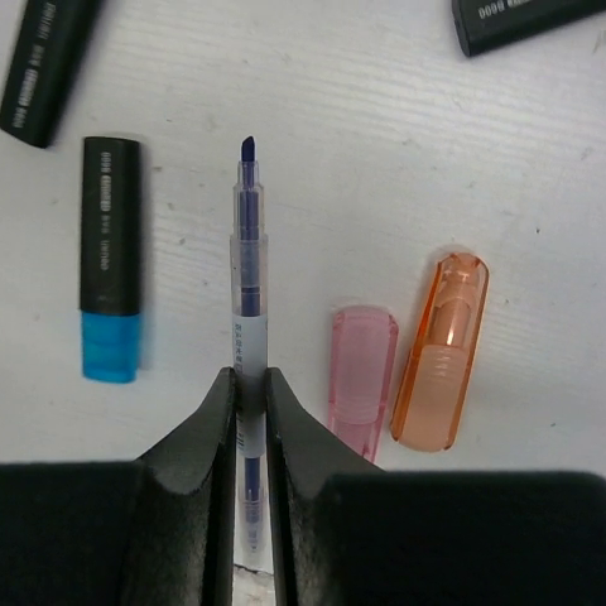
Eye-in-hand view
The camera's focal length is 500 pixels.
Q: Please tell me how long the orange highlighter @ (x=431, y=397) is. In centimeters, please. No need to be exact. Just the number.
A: 9
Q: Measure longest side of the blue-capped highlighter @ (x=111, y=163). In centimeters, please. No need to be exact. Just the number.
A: 10
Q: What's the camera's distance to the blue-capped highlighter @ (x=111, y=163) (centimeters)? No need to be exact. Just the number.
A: 20
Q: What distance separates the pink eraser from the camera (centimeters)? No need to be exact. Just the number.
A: 20
